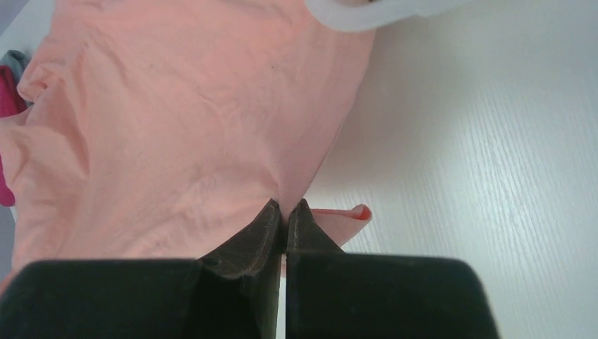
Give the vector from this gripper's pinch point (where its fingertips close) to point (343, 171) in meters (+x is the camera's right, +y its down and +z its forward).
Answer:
(0.054, -0.014, 0.155)

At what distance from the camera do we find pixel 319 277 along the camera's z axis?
1.28 inches

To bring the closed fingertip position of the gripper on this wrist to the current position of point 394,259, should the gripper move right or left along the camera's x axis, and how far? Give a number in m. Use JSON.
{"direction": "right", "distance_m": 0.017}

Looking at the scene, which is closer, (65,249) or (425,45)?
(425,45)

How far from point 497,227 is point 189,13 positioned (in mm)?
377

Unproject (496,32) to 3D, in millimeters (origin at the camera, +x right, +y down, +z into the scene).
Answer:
(152, -103, 228)

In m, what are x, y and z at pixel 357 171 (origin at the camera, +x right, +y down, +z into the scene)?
(0.061, 0.003, 0.297)

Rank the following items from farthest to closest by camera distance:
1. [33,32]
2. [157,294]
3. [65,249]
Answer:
[33,32] > [65,249] > [157,294]

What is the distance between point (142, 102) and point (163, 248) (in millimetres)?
190

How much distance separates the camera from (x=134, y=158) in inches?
15.76

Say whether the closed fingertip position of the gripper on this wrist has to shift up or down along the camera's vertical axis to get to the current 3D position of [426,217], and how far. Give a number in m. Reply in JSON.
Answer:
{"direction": "down", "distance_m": 0.027}

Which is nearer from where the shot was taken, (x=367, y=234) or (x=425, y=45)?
(x=425, y=45)

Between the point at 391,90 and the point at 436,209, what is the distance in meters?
0.113

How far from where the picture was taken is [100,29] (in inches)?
16.47

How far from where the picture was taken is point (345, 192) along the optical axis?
307 mm

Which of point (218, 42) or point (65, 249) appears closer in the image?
point (218, 42)

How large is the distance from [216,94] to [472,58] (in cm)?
24.8

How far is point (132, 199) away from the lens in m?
0.398

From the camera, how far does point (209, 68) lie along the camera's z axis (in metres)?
0.332

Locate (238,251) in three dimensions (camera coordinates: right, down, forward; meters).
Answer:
(-0.015, 0.022, 0.080)

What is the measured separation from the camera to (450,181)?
10.27 inches

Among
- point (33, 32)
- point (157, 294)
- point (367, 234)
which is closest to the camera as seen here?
point (157, 294)

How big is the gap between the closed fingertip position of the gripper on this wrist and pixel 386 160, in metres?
0.163

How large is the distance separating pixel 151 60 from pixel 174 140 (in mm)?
106

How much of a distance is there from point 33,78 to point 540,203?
68.1 cm

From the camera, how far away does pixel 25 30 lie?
53.4 cm

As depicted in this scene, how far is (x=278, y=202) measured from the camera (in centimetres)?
13.5
